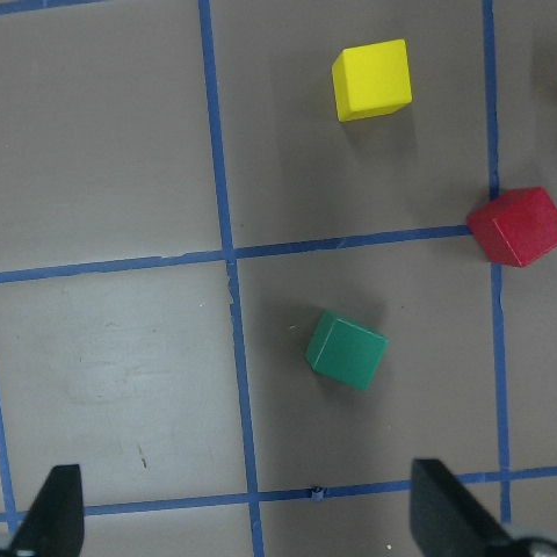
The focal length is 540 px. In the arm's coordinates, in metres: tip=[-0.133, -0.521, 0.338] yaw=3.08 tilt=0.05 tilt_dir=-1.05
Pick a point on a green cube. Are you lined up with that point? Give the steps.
Green cube: pixel (345, 351)
Spot straight below the gripper: (227, 315)
Gap right in the image ≈ 0.098 m
Gap up in the image ≈ -0.025 m
Image right, in the arm's axes = (cos(yaw), sin(yaw)) = (cos(3.08), sin(3.08)) = (-0.998, 0.062)
Image up, in the arm's axes = (-sin(yaw), cos(yaw)) = (-0.062, -0.998)
Move = gap right × image right + gap up × image up = 0.098 × (-0.998, 0.062) + (-0.025) × (-0.062, -0.998) = (-0.096, 0.031) m
Goal = tip + move = (-0.133, -0.521) + (-0.096, 0.031) = (-0.229, -0.490) m
Distance to move = √((-0.096)² + 0.031²) = 0.101 m
Lined up (within 0.02 m)? 0.101 ≥ 0.02, so no
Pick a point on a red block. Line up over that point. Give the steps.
Red block: pixel (520, 225)
Spot straight below the gripper: (227, 315)
Gap right in the image ≈ 0.240 m
Gap up in the image ≈ 0.076 m
Image right, in the arm's axes = (cos(yaw), sin(yaw)) = (cos(3.08), sin(3.08)) = (-0.998, 0.062)
Image up, in the arm's axes = (-sin(yaw), cos(yaw)) = (-0.062, -0.998)
Move = gap right × image right + gap up × image up = 0.240 × (-0.998, 0.062) + 0.076 × (-0.062, -0.998) = (-0.244, -0.061) m
Goal = tip + move = (-0.133, -0.521) + (-0.244, -0.061) = (-0.377, -0.582) m
Distance to move = √((-0.244)² + (-0.061)²) = 0.252 m
Lined up before the move (within 0.02 m)? 0.252 ≥ 0.02, so no
